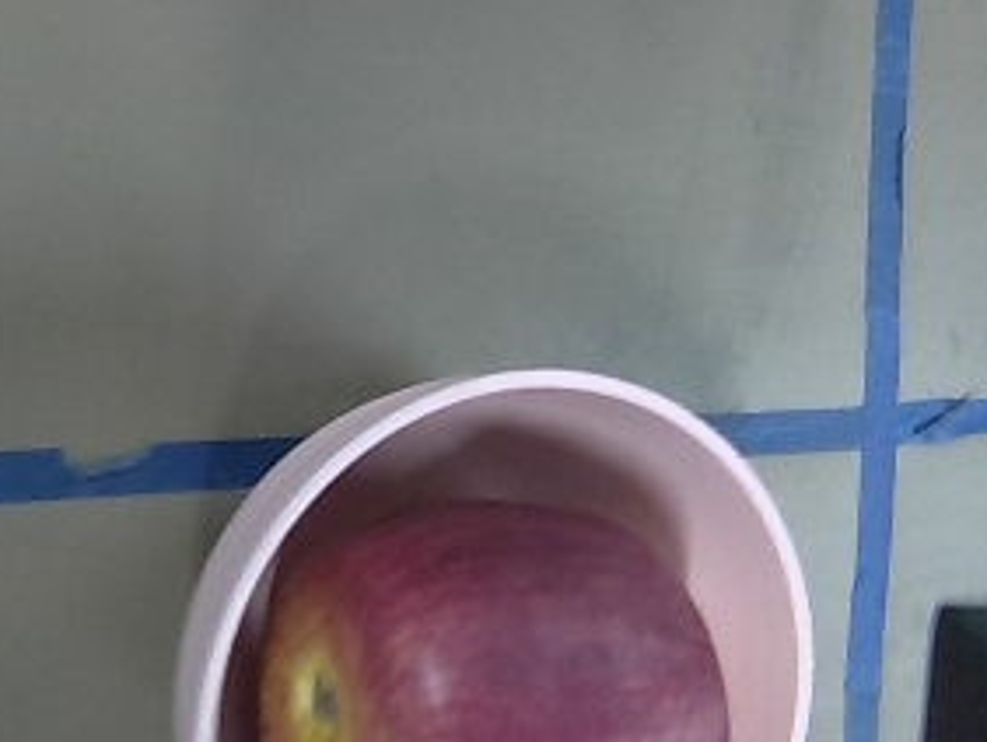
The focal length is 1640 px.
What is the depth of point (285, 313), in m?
0.313
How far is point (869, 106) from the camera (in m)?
0.361
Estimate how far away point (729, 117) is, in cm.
34.7
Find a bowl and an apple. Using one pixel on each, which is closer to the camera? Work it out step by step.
Bowl: pixel (551, 439), depth ≈ 30.6 cm
Apple: pixel (488, 670), depth ≈ 26.3 cm
Comparison: 26.3 < 30.6
Closer to the camera: apple
